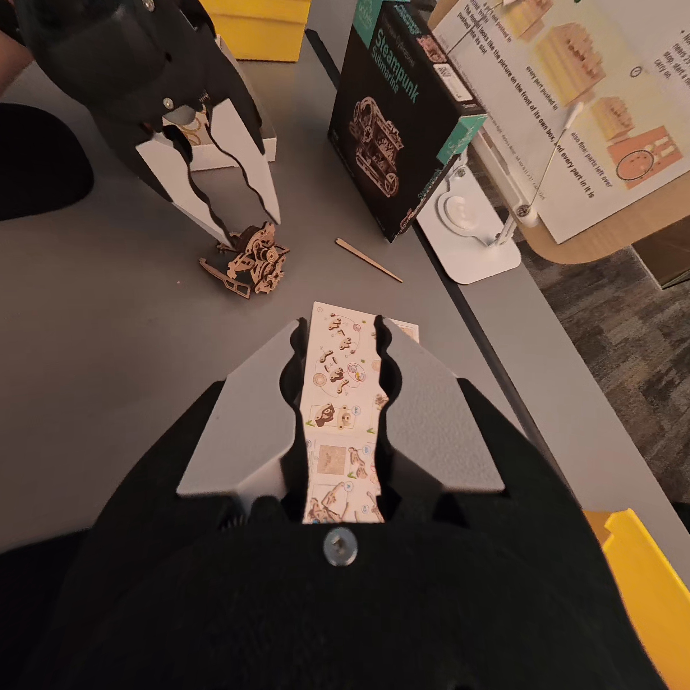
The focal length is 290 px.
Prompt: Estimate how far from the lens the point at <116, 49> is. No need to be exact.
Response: Close to 110 millimetres.

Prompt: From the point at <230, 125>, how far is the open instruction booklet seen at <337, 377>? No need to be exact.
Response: ~233 millimetres

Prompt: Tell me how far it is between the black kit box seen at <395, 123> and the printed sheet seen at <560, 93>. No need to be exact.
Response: It comes to 153 millimetres.

